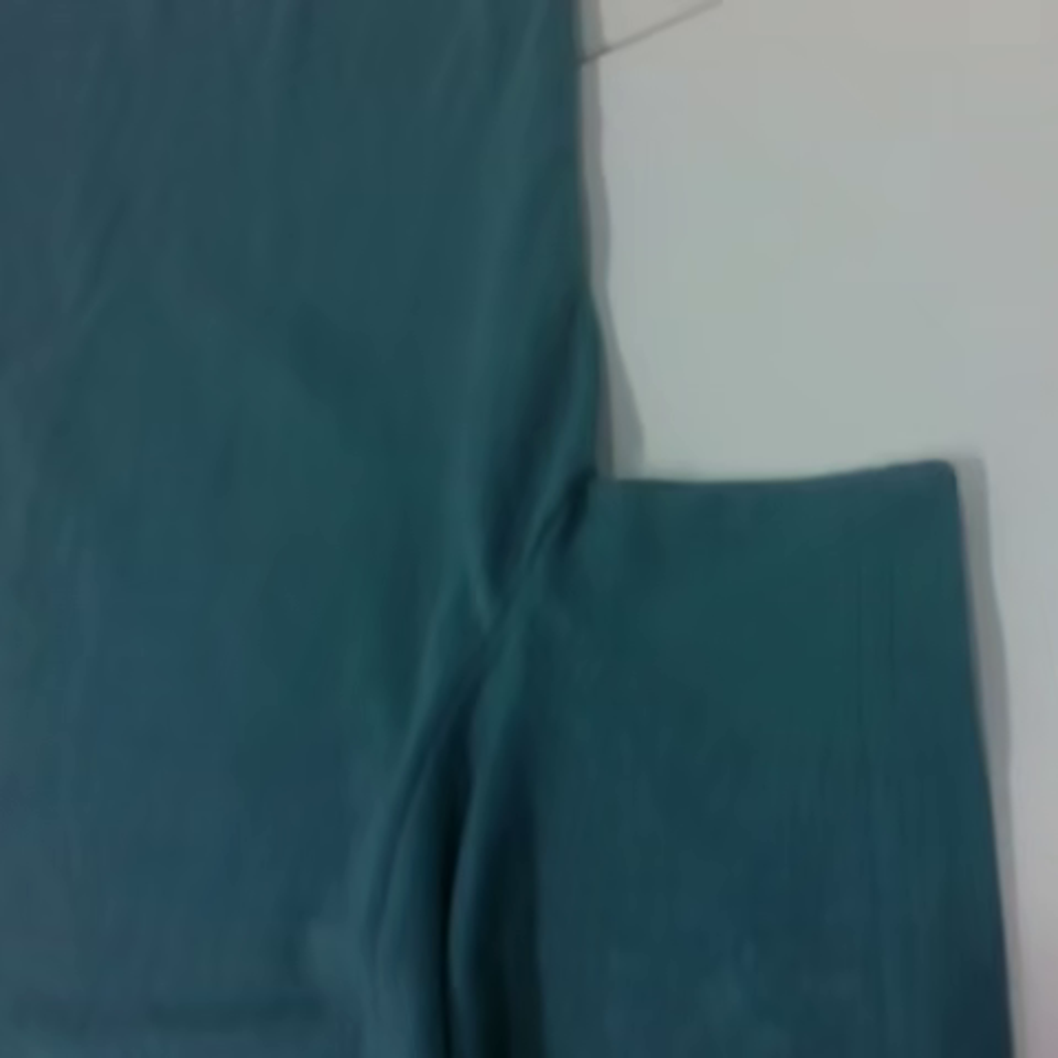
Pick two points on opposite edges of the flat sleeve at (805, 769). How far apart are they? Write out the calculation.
Actual span: about 10.1 cm
Endpoints: (477, 788), (983, 760)
Apparent span = sqrt((983 - 477)^2 + (788 - 760)^2) = 507 px
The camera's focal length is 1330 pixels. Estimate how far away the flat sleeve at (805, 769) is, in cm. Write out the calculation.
Distance from the camera = focal length * actual span / apparent span = 1330 * 10.1 / 507 = 26.5 cm
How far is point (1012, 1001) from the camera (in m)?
0.214
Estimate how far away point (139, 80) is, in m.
0.441
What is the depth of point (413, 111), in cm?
36.5
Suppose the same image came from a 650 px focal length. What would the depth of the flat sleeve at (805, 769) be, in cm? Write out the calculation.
Distance from the camera = focal length * actual span / apparent span = 650 * 10.1 / 507 = 12.9 cm
